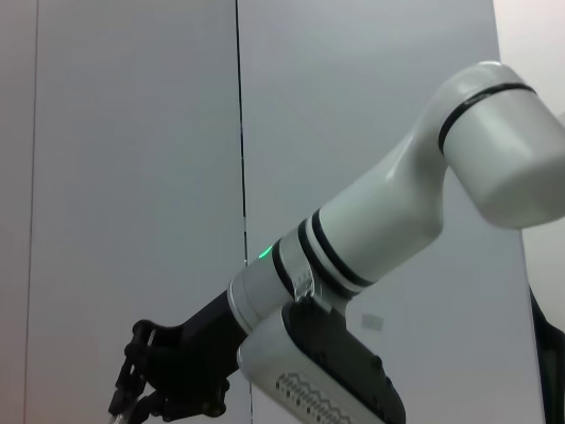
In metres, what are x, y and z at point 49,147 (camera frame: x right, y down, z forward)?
(-0.258, -0.072, 0.712)

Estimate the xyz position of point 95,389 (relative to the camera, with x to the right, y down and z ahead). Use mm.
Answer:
(-207, 197, 712)

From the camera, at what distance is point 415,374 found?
873mm

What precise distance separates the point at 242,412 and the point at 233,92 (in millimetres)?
507

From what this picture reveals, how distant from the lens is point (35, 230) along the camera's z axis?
67.7 centimetres

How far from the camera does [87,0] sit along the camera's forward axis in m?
0.81

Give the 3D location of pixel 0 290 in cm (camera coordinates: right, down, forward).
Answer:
(-27.6, 7.7, 62.8)

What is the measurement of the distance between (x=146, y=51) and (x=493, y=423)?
2.186ft

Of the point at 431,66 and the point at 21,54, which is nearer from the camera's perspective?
the point at 21,54

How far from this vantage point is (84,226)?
737mm

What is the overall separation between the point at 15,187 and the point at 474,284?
57.7cm

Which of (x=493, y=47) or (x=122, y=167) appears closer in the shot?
(x=122, y=167)

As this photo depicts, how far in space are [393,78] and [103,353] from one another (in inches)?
22.29

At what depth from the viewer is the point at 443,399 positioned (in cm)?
85.3

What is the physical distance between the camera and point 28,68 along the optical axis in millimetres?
704

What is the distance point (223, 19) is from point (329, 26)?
0.18 m

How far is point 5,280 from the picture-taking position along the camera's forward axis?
635 mm

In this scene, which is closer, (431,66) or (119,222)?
(119,222)

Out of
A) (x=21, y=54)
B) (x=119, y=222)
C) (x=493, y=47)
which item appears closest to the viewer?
(x=21, y=54)

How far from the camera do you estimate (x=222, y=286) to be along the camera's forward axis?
95.3 centimetres

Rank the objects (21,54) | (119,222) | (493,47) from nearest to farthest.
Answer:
(21,54) → (119,222) → (493,47)

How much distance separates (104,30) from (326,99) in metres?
0.35

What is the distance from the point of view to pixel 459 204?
0.89 meters
